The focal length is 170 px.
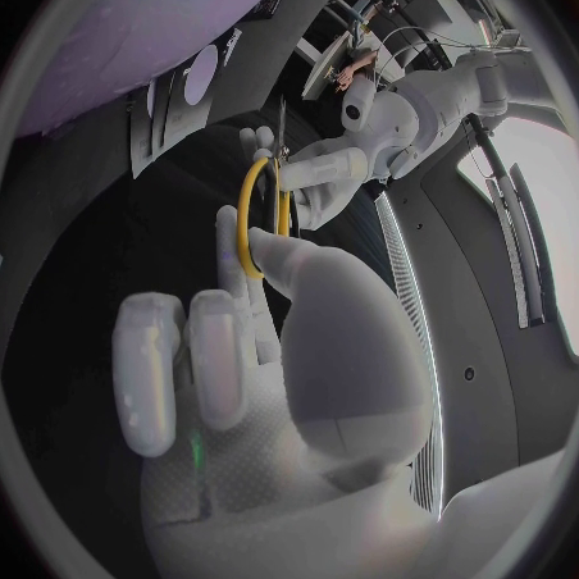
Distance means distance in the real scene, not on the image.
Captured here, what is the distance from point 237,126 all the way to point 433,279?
186.2cm

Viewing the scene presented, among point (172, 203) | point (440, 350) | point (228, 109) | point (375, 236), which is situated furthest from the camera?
point (375, 236)

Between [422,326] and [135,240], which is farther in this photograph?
[422,326]

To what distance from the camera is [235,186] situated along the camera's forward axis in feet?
2.233

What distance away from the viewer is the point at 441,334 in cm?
105.4

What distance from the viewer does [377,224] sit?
6.247 feet

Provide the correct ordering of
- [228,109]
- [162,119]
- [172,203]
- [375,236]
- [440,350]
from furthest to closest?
[375,236], [440,350], [172,203], [228,109], [162,119]

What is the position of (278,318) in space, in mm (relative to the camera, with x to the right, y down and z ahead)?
(-38, 82, 609)

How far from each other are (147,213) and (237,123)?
0.809 meters

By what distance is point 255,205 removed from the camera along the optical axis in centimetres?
70.9

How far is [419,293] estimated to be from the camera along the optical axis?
4.390ft

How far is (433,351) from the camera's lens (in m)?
1.060

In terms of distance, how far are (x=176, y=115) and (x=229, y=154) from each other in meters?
0.665

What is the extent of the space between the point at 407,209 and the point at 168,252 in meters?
2.403

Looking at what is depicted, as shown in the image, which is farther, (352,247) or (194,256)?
(352,247)

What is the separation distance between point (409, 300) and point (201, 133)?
73.70 inches

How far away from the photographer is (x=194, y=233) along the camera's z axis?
505 millimetres

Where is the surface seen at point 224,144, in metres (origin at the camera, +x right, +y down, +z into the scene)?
(-0.337, -0.602, 0.736)

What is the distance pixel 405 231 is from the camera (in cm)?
171.7

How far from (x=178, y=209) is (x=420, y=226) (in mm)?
2166

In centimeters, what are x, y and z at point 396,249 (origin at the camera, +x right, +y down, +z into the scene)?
(122.0, -36.0, 172.8)

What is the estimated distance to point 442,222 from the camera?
4.374 feet
